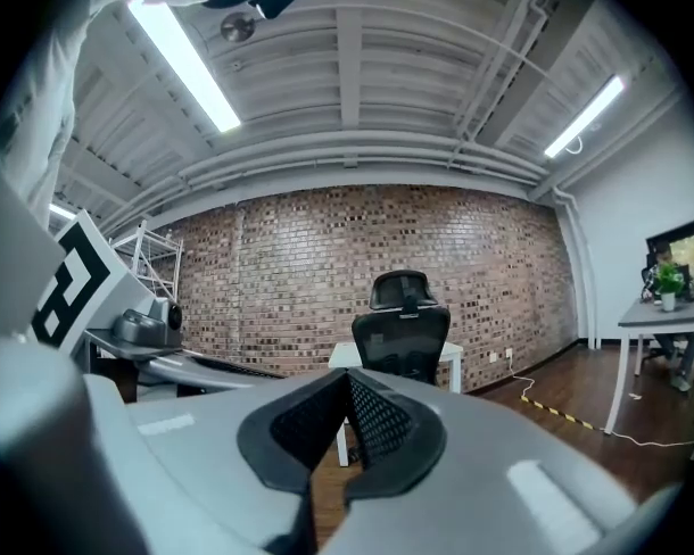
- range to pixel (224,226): 1.71 metres.
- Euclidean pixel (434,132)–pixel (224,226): 2.62 metres.
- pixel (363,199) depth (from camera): 1.71 metres.
